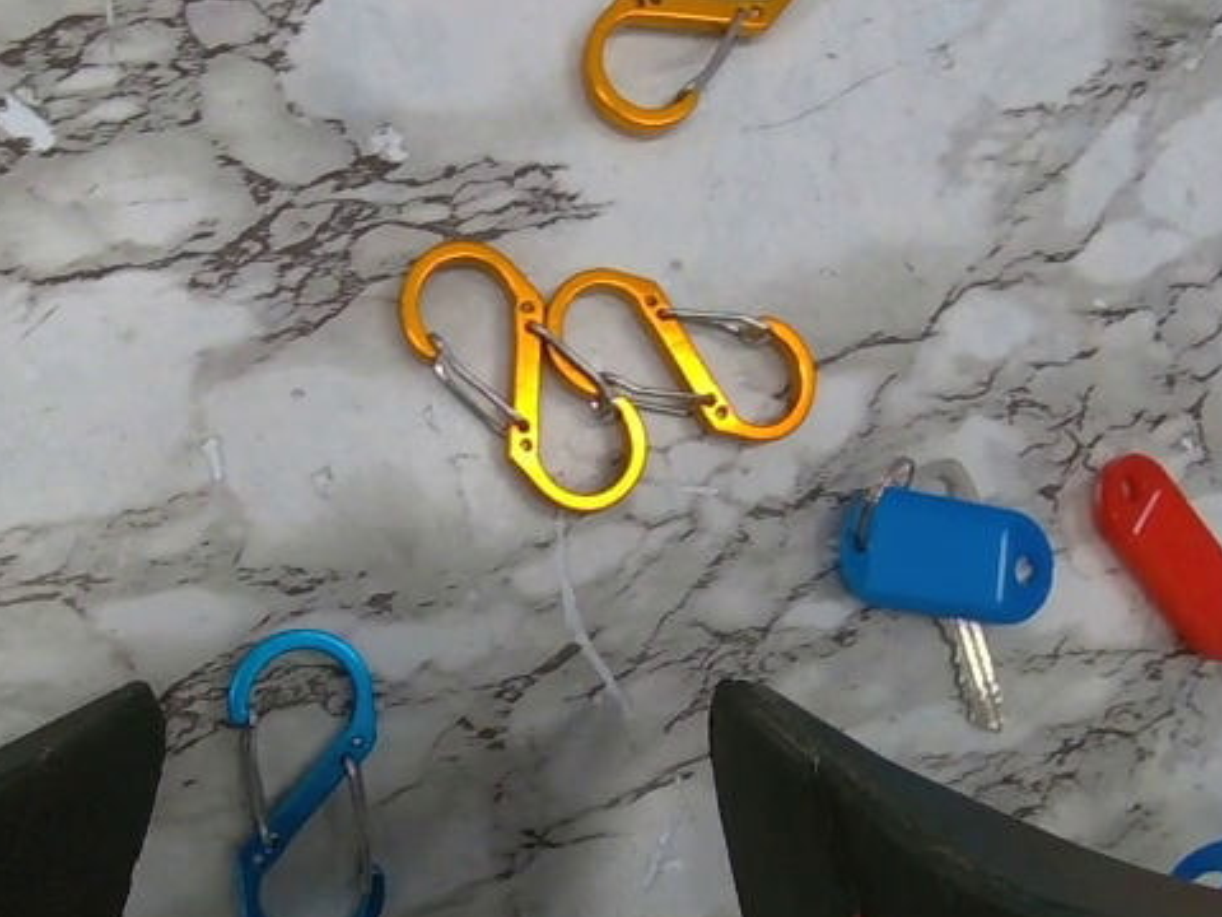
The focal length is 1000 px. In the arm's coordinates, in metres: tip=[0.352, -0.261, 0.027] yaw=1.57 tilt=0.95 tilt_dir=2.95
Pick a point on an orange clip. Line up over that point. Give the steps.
Orange clip: pixel (653, 6)
Where the gripper would land: (415, 699)
Offset right in the picture ≈ 0.040 m
Offset up in the picture ≈ 0.118 m
Picture right, in the arm's axes = (cos(yaw), sin(yaw)) = (cos(1.57), sin(1.57)) = (0.001, 1.000)
Picture up, in the arm's axes = (-sin(yaw), cos(yaw)) = (-1.000, 0.001)
Move = offset right × picture right + offset up × picture up = 0.040 × (0.001, 1.000) + 0.118 × (-1.000, 0.001) = (-0.118, 0.040) m
New position = tip + move = (0.352, -0.261) + (-0.118, 0.040) = (0.234, -0.221) m
Length of the move = √((-0.118)² + 0.040²) = 0.125 m
Lined up already (within 0.02 m)? 0.125 ≥ 0.02, so no
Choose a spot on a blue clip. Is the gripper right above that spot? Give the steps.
Blue clip: pixel (278, 824)
Where the gripper would land: (415, 699)
Offset right in the picture ≈ -0.022 m
Offset up in the picture ≈ -0.019 m
Picture right, in the arm's axes = (cos(yaw), sin(yaw)) = (cos(1.57), sin(1.57)) = (0.001, 1.000)
Picture up, in the arm's axes = (-sin(yaw), cos(yaw)) = (-1.000, 0.001)
Move = offset right × picture right + offset up × picture up = -0.022 × (0.001, 1.000) + (-0.019) × (-1.000, 0.001) = (0.019, -0.022) m
New position = tip + move = (0.352, -0.261) + (0.019, -0.022) = (0.371, -0.283) m
Length of the move = √(0.019² + (-0.022)²) = 0.029 m
Lined up (within 0.02 m)? 0.029 ≥ 0.02, so no
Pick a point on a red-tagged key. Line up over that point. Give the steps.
Red-tagged key: pixel (1149, 523)
Where the gripper would land: (415, 699)
Offset right in the picture ≈ 0.146 m
Offset up in the picture ≈ 0.031 m
Picture right, in the arm's axes = (cos(yaw), sin(yaw)) = (cos(1.57), sin(1.57)) = (0.001, 1.000)
Picture up, in the arm's axes = (-sin(yaw), cos(yaw)) = (-1.000, 0.001)
Move = offset right × picture right + offset up × picture up = 0.146 × (0.001, 1.000) + 0.031 × (-1.000, 0.001) = (-0.031, 0.146) m
New position = tip + move = (0.352, -0.261) + (-0.031, 0.146) = (0.321, -0.115) m
Length of the move = √((-0.031)² + 0.146²) = 0.149 m
Lined up already (within 0.02 m)? 0.149 ≥ 0.02, so no
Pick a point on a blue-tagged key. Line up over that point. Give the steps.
Blue-tagged key: pixel (922, 554)
Where the gripper would land: (415, 699)
Offset right in the picture ≈ 0.092 m
Offset up in the picture ≈ 0.024 m
Picture right, in the arm's axes = (cos(yaw), sin(yaw)) = (cos(1.57), sin(1.57)) = (0.001, 1.000)
Picture up, in the arm's axes = (-sin(yaw), cos(yaw)) = (-1.000, 0.001)
Move = offset right × picture right + offset up × picture up = 0.092 × (0.001, 1.000) + 0.024 × (-1.000, 0.001) = (-0.024, 0.092) m
New position = tip + move = (0.352, -0.261) + (-0.024, 0.092) = (0.328, -0.169) m
Length of the move = √((-0.024)² + 0.092²) = 0.095 m
Lined up already (within 0.02 m)? 0.095 ≥ 0.02, so no
